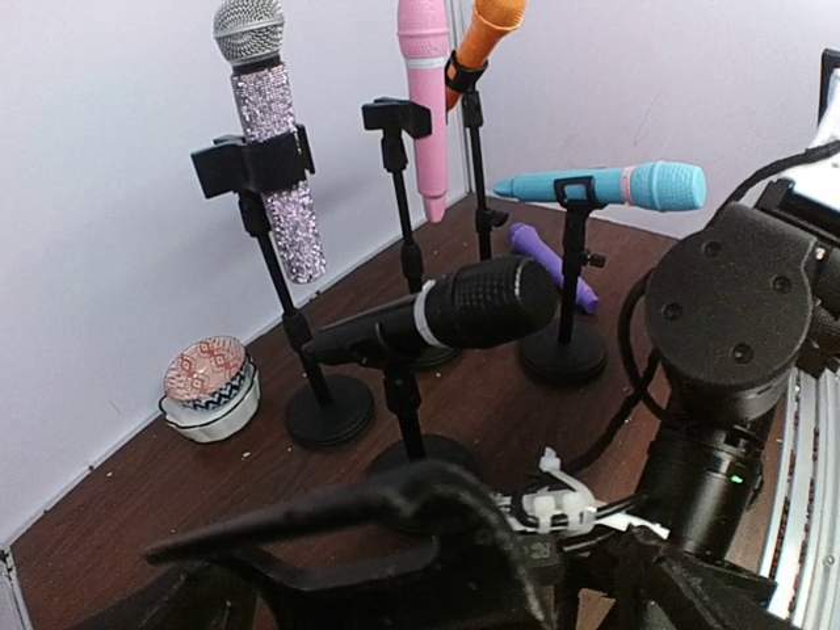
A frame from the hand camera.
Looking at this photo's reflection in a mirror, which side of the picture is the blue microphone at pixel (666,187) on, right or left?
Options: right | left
left
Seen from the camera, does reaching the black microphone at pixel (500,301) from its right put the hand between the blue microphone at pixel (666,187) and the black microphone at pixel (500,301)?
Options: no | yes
yes
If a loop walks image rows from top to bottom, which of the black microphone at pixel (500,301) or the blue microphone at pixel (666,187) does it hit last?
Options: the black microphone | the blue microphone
the black microphone
